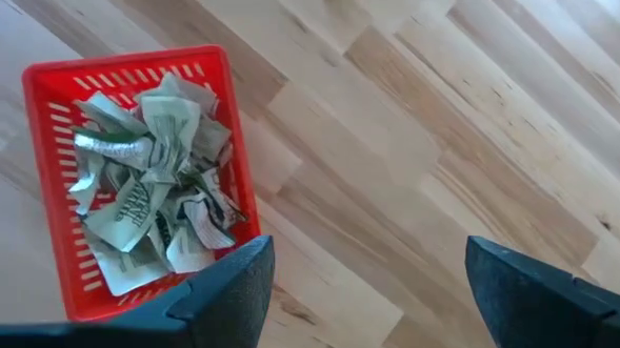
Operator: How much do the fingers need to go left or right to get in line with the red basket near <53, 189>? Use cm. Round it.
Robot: left by 18 centimetres
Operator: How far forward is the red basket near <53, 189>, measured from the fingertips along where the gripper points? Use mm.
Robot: 86 millimetres
